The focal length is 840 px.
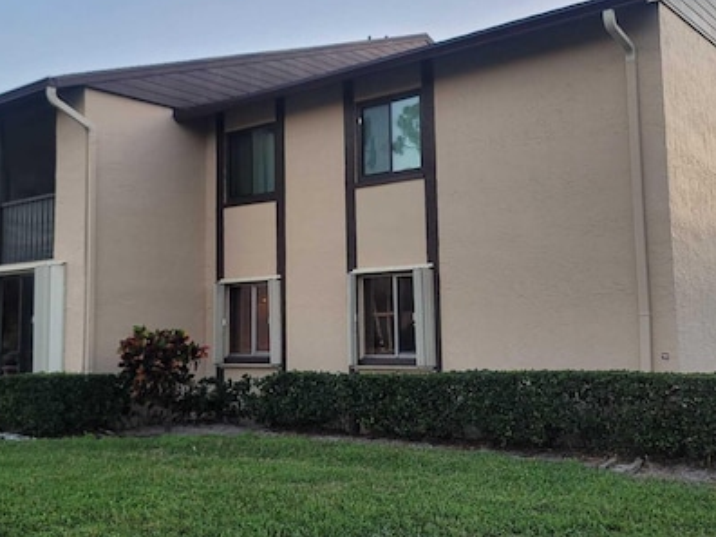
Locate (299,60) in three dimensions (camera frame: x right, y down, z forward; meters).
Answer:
(-1.19, -4.20, 16.84)

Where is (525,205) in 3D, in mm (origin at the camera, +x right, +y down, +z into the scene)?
(2209, -846, 11378)

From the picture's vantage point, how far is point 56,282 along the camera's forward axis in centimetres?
1326

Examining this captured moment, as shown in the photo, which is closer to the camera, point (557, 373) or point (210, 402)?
point (557, 373)

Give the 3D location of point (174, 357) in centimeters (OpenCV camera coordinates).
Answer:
(-279, 135, 1271)

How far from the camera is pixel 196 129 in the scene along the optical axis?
15.0 meters

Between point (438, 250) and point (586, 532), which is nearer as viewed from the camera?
point (586, 532)

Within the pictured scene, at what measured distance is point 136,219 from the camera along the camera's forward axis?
45.1ft

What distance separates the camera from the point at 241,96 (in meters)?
14.0

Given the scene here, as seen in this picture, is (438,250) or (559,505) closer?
(559,505)

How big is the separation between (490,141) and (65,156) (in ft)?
22.7

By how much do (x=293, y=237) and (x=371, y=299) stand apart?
1760mm

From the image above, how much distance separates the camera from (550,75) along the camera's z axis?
11.3m

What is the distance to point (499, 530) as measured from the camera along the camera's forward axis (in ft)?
20.1

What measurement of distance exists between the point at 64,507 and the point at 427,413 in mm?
5476

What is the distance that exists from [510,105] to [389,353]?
13.0 ft

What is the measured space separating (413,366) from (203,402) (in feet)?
11.6

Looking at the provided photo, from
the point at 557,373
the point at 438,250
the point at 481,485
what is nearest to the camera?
the point at 481,485

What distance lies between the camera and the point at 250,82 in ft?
52.5

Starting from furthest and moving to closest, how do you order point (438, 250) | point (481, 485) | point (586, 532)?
1. point (438, 250)
2. point (481, 485)
3. point (586, 532)

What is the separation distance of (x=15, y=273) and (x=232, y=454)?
6818 mm

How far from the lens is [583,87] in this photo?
11.0 m

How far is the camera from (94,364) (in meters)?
13.0
